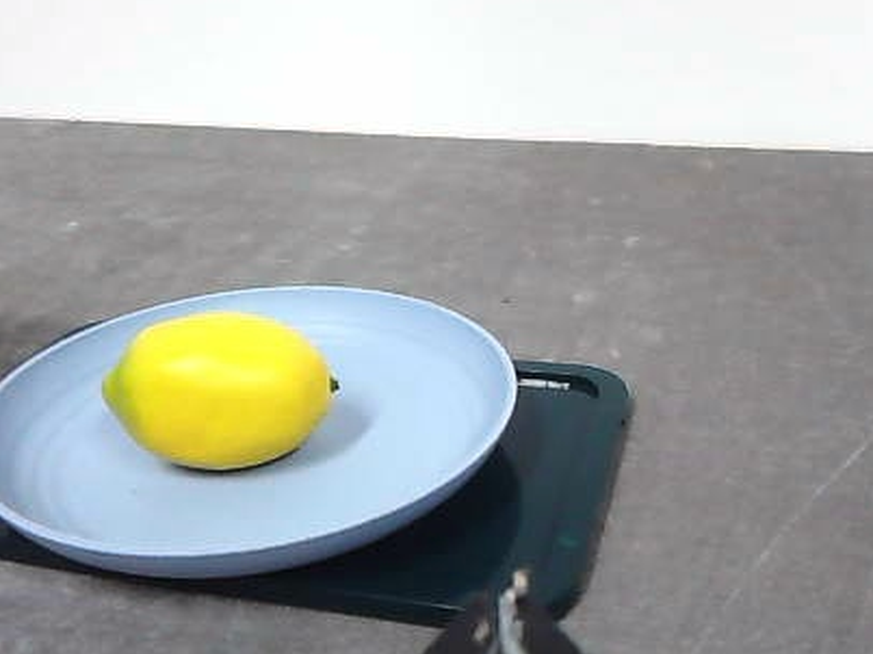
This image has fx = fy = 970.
Hey, how wide's the yellow lemon? -> 56mm.
I'm curious how long the yellow lemon is. -> 79mm.
Please tell me whether the yellow lemon or the blue plate is farther from the camera. -> The blue plate.
Please estimate how far the blue plate @ x=421, y=401 lies from the flat black tray @ x=549, y=501. -> 76mm.
